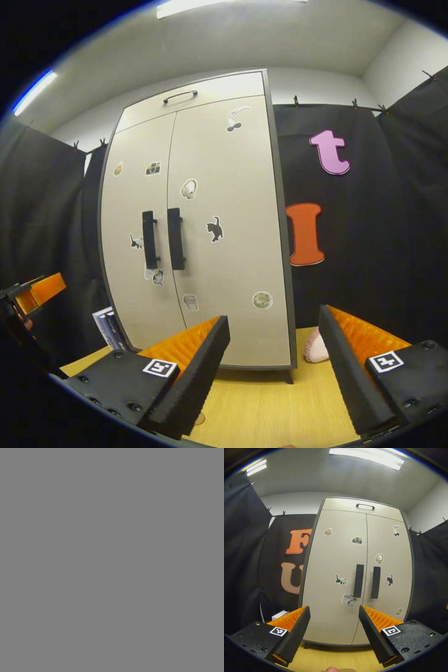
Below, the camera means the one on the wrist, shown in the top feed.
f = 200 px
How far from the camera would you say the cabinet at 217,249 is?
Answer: 0.422 m
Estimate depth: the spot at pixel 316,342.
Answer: 0.529 m
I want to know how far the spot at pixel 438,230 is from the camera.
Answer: 0.506 m
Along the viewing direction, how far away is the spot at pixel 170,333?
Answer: 0.455 m
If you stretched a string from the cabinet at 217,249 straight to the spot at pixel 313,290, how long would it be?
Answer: 0.672 m
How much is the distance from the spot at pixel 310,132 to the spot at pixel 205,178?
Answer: 0.769 m
